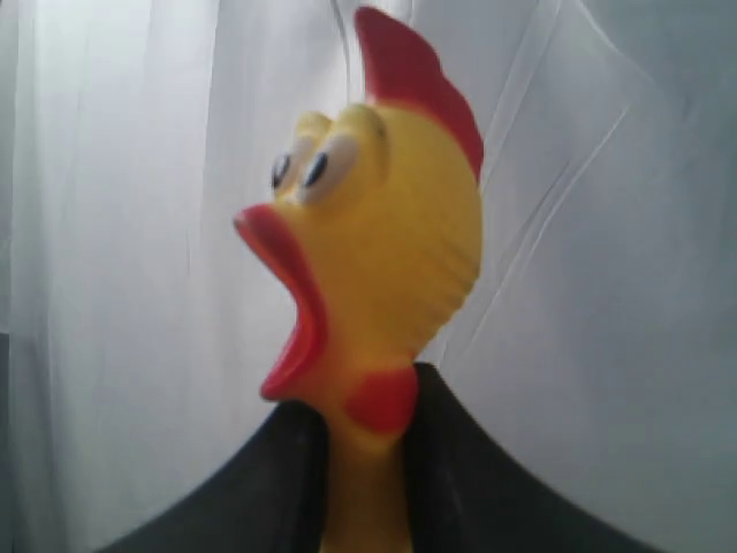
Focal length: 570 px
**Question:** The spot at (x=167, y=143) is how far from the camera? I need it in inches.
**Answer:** About 28.0 inches.

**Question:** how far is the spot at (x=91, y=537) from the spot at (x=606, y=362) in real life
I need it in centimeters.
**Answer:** It comes to 64.4 centimeters.

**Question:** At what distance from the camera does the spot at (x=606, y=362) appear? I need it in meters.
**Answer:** Roughly 0.450 meters from the viewpoint.

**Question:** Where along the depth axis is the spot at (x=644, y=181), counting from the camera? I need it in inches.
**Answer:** 17.4 inches.

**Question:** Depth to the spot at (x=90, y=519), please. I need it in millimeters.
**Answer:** 710 millimeters.

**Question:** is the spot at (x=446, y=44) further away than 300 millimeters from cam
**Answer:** yep

